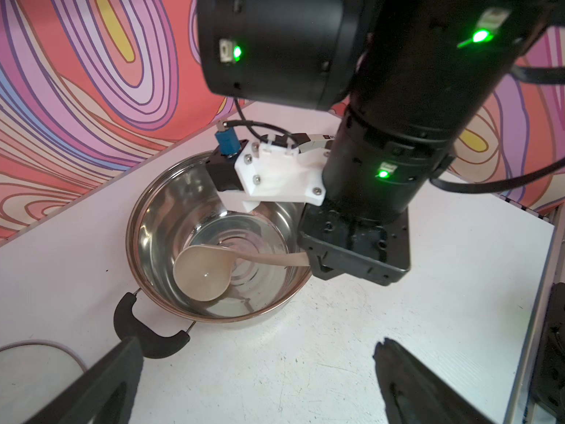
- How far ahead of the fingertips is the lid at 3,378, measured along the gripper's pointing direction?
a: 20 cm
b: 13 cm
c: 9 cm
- b
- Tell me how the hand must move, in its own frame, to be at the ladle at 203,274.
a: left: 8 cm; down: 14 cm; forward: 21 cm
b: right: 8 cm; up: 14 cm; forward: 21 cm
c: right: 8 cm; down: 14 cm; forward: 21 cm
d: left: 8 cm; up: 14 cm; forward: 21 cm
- a
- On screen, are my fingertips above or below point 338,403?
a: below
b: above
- b
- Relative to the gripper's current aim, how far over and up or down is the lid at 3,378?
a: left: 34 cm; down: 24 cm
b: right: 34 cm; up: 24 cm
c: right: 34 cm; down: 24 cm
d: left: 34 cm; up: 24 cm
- a
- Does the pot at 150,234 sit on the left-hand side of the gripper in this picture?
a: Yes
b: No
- a
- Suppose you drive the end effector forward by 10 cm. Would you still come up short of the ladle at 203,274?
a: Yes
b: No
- a
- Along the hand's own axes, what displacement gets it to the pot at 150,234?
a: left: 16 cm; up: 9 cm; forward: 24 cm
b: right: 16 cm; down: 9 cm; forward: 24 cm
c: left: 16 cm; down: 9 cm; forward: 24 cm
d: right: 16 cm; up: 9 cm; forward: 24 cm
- c
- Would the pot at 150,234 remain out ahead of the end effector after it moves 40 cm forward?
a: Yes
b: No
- b
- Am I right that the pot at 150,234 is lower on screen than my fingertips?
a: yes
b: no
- b
